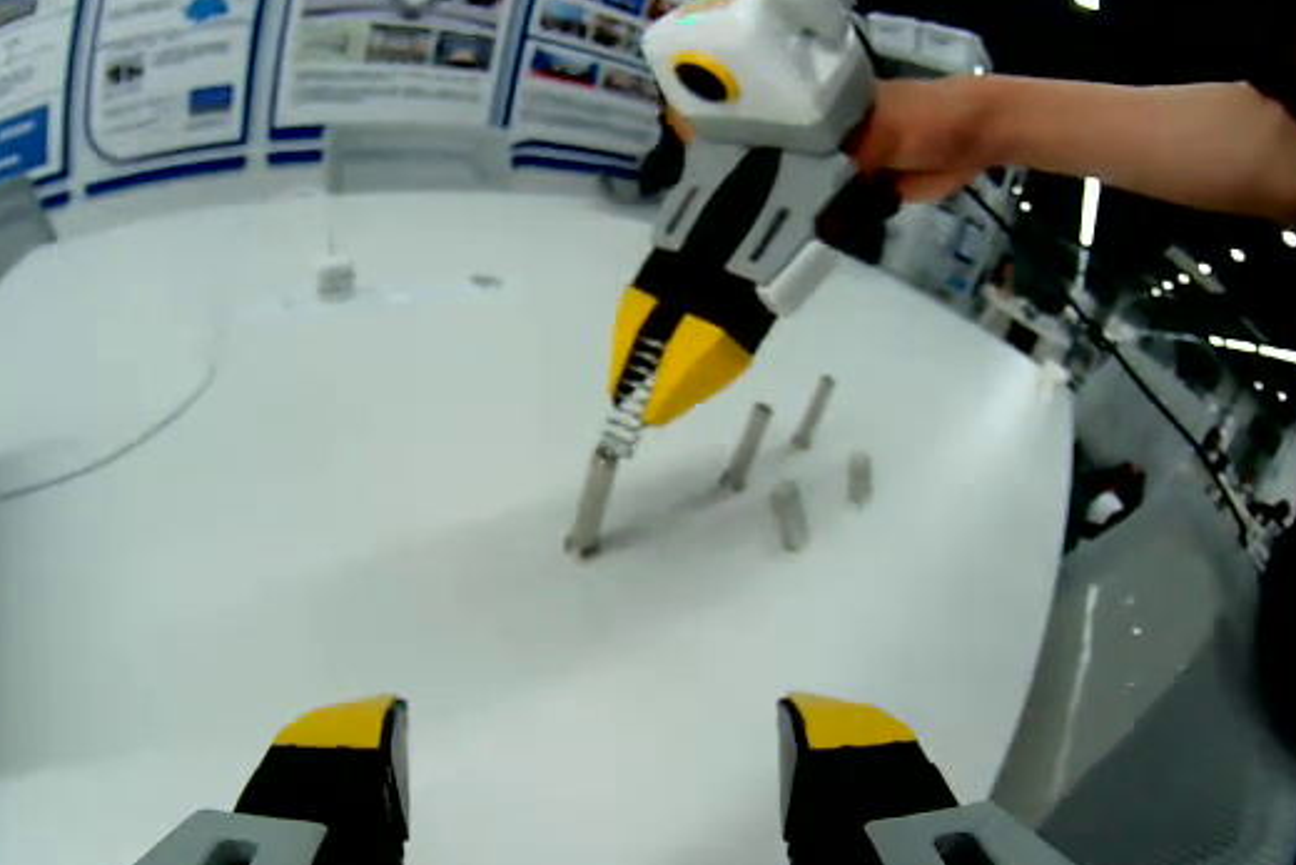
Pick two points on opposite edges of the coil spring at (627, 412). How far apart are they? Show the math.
Actual span ≈ 5.1 cm
Edges: (615, 456), (649, 339)
Span in pixels = √((649 - 615)² + (456 - 339)²) = 122 px
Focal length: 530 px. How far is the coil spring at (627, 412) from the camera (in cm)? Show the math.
Distance = focal length · actual span / span in pixels = 530 · 5.1 / 122 = 22.2 cm
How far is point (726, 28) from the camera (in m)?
0.13
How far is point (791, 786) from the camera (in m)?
0.08
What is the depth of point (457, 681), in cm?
18.5
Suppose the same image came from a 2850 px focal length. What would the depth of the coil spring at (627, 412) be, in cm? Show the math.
Distance = focal length · actual span / span in pixels = 2850 · 5.1 / 122 = 119.1 cm
